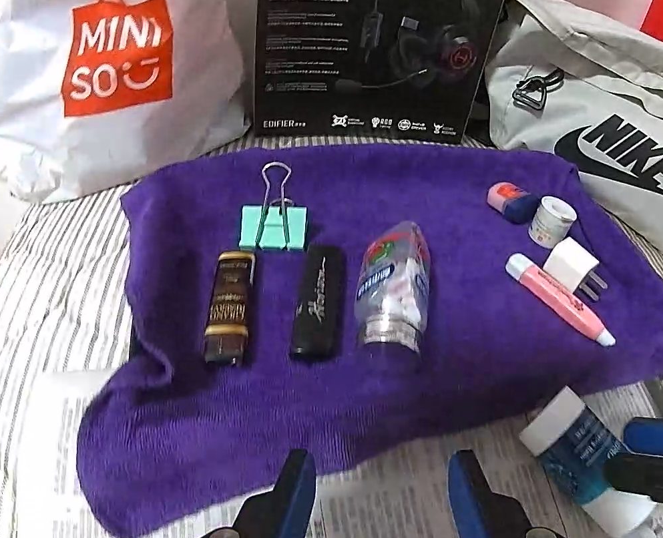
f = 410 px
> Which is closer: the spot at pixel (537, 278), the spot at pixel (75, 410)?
The closer one is the spot at pixel (75, 410).
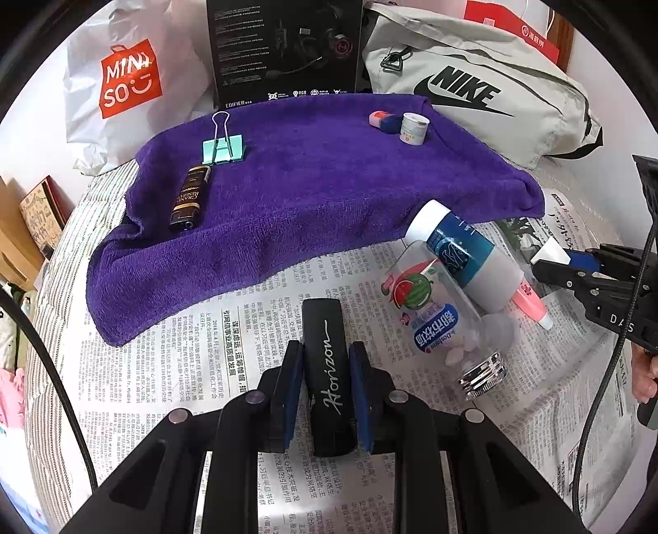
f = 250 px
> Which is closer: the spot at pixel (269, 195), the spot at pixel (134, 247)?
The closer one is the spot at pixel (134, 247).
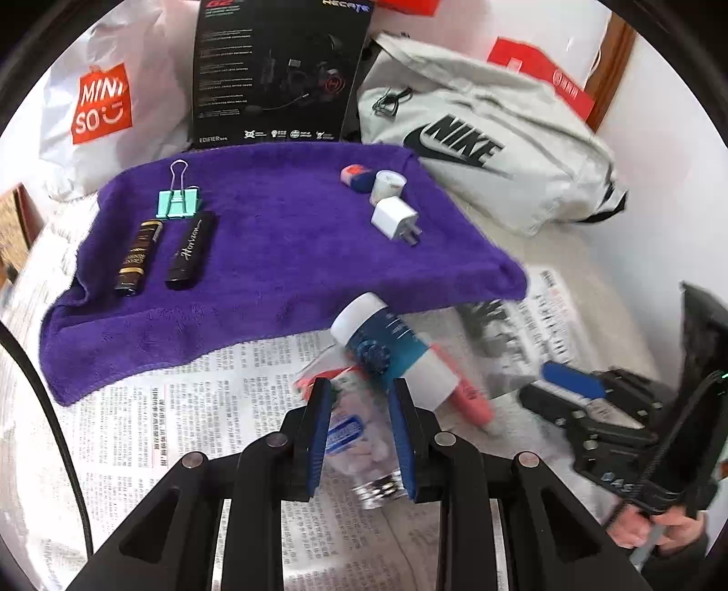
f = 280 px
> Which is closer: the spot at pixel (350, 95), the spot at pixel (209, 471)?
The closer one is the spot at pixel (209, 471).
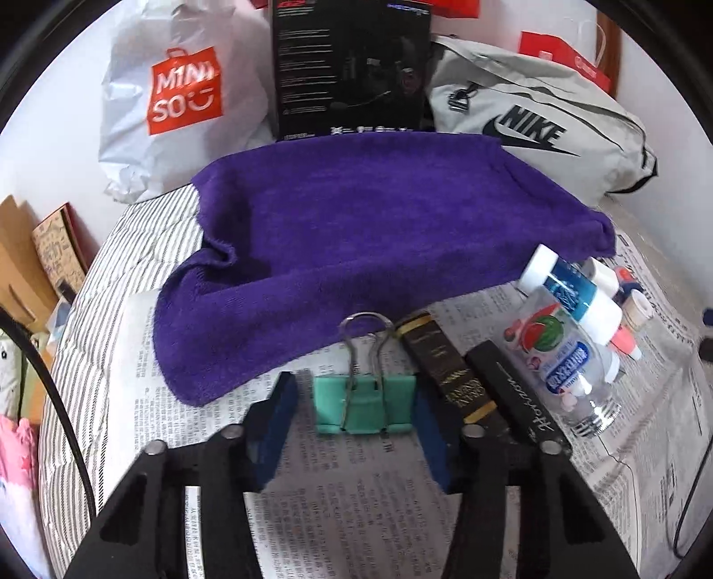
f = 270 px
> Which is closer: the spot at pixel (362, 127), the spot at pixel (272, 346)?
The closer one is the spot at pixel (272, 346).
